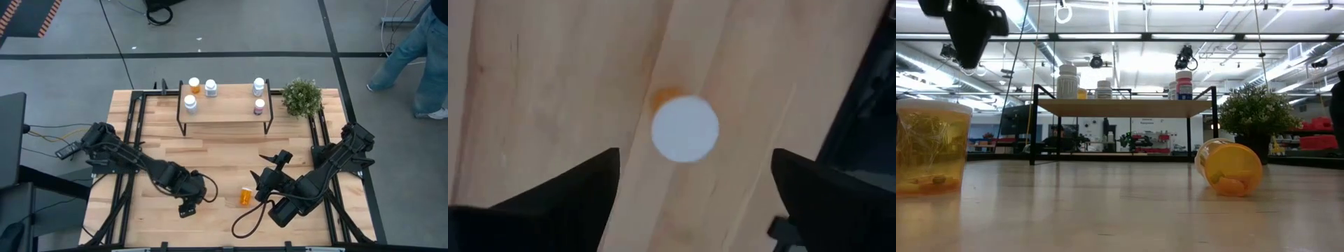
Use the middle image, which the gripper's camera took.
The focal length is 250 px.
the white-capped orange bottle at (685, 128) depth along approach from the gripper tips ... 5.6 cm
